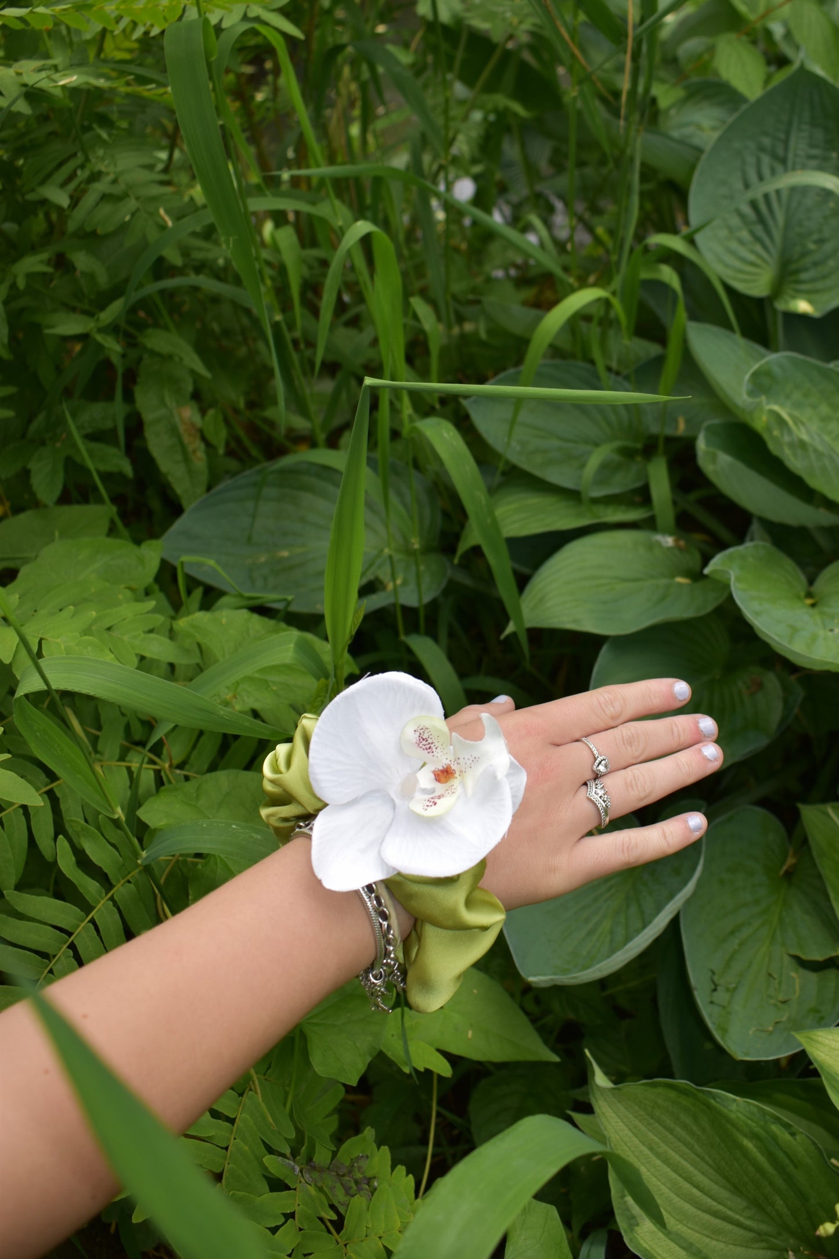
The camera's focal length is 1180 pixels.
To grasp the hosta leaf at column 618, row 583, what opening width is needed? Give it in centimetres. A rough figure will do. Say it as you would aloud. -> Seven centimetres
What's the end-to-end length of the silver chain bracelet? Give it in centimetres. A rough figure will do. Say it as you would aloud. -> Six centimetres
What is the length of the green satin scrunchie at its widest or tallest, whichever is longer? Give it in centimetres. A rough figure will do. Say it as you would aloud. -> Thirteen centimetres
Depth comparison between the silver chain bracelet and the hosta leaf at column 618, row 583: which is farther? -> The hosta leaf
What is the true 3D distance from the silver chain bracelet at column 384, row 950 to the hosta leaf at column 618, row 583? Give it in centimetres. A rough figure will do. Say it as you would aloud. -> Thirty-five centimetres
